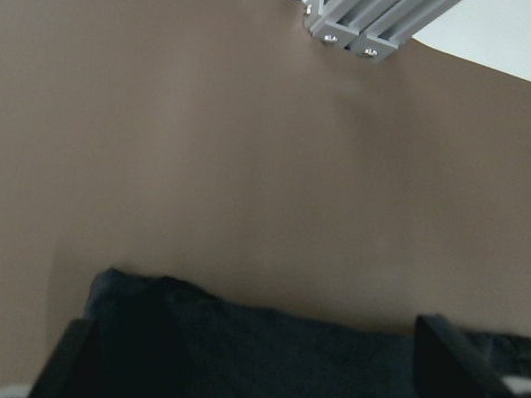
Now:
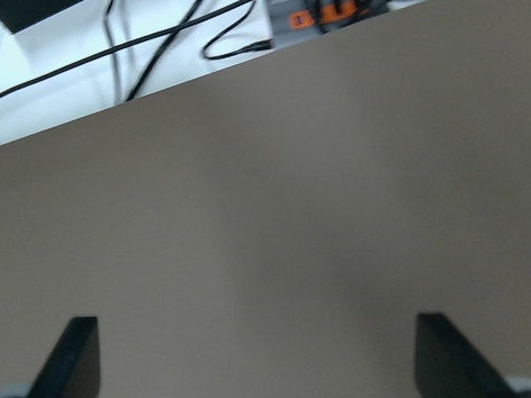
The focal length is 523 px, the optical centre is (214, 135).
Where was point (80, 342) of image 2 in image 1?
on the gripper
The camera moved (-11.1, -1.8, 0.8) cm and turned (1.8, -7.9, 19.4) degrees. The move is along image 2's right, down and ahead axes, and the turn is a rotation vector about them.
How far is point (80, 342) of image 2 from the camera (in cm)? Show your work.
Match in image 1: it moves with the camera, so can't triangulate
Depth by eye: about 12.0 cm
